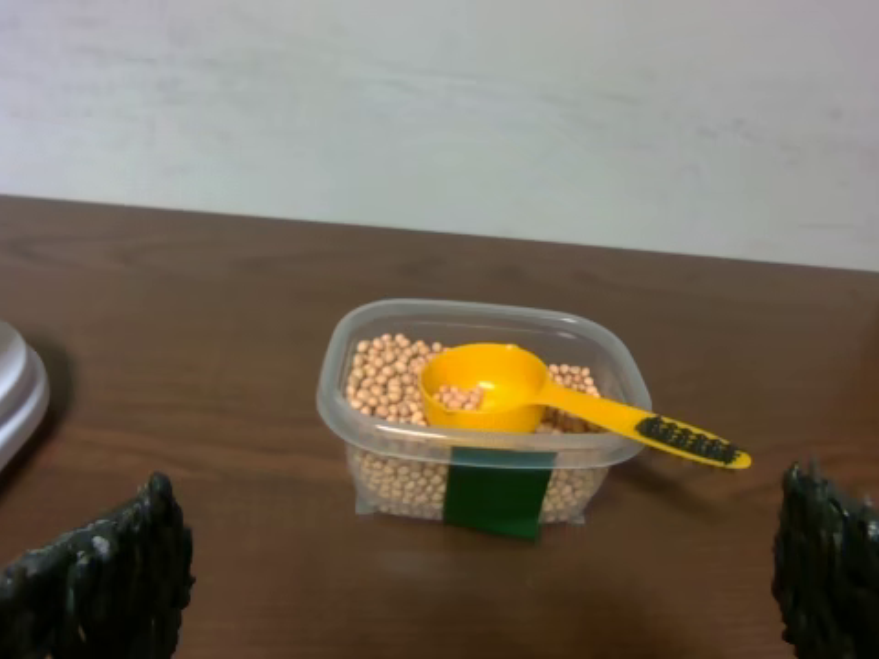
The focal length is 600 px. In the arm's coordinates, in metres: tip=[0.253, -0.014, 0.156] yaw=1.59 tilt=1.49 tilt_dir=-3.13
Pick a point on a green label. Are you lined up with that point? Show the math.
Green label: at (499, 493)
Going straight down, the gripper lands: below the picture
Gap right in the picture ≈ 0.024 m
Gap up in the picture ≈ 0.139 m
Picture right, in the arm's axes = (cos(yaw), sin(yaw)) = (cos(1.59), sin(1.59)) = (-0.019, 1.000)
Picture up, in the arm's axes = (-sin(yaw), cos(yaw)) = (-1.000, -0.019)
Move = gap right × picture right + gap up × picture up = 0.024 × (-0.019, 1.000) + 0.139 × (-1.000, -0.019) = (-0.139, 0.021) m
Goal = tip + move = (0.253, -0.014) + (-0.139, 0.021) = (0.114, 0.007) m
Length of the move = √((-0.139)² + 0.021²) = 0.141 m
Lined up (within 0.02 m)? 0.141 ≥ 0.02, so no
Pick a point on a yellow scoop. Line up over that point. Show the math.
Yellow scoop: at (486, 383)
Going straight down, the gripper lands: below the picture
Gap right in the picture ≈ 0.016 m
Gap up in the picture ≈ 0.205 m
Picture right, in the arm's axes = (cos(yaw), sin(yaw)) = (cos(1.59), sin(1.59)) = (-0.019, 1.000)
Picture up, in the arm's axes = (-sin(yaw), cos(yaw)) = (-1.000, -0.019)
Move = gap right × picture right + gap up × picture up = 0.016 × (-0.019, 1.000) + 0.205 × (-1.000, -0.019) = (-0.205, 0.012) m
Goal = tip + move = (0.253, -0.014) + (-0.205, 0.012) = (0.048, -0.002) m
Length of the move = √((-0.205)² + 0.012²) = 0.205 m
Lined up before moving (within 0.02 m)? 0.205 ≥ 0.02, so no
